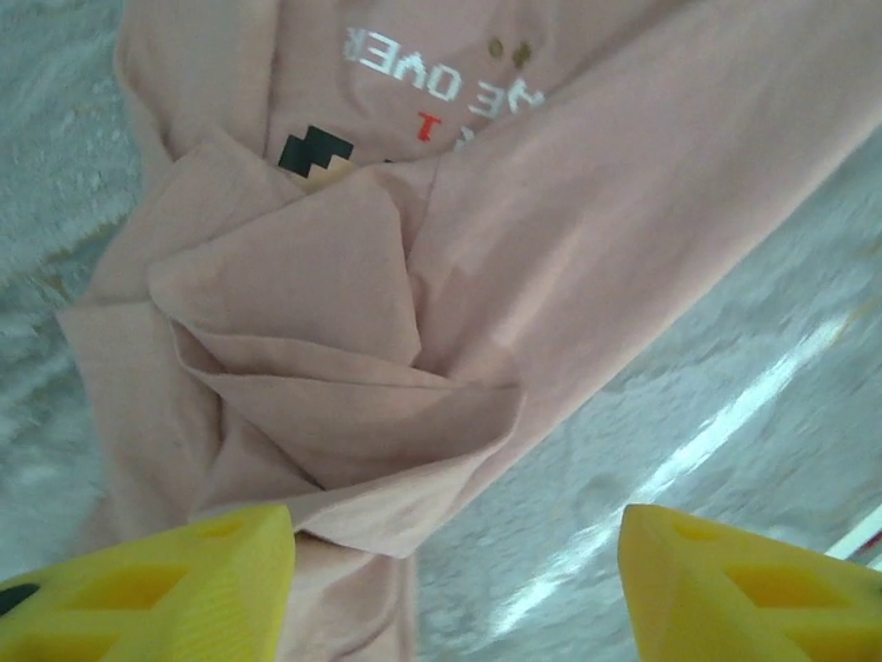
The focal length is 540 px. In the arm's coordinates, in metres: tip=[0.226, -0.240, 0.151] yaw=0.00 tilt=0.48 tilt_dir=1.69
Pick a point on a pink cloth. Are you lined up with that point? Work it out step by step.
Pink cloth: pixel (347, 352)
Spot straight below the gripper: (472, 438)
Gap right in the image ≈ -0.043 m
Gap up in the image ≈ 0.031 m
Image right, in the arm's axes = (cos(yaw), sin(yaw)) = (cos(0.00), sin(0.00)) = (1.000, 0.000)
Image up, in the arm's axes = (-sin(yaw), cos(yaw)) = (0.000, 1.000)
Move = gap right × image right + gap up × image up = -0.043 × (1.000, 0.000) + 0.031 × (0.000, 1.000) = (-0.043, 0.031) m
New position = tip + move = (0.226, -0.240) + (-0.043, 0.031) = (0.183, -0.209) m
Length of the move = √((-0.043)² + 0.031²) = 0.053 m
Lined up (within 0.02 m)? 0.053 ≥ 0.02, so no
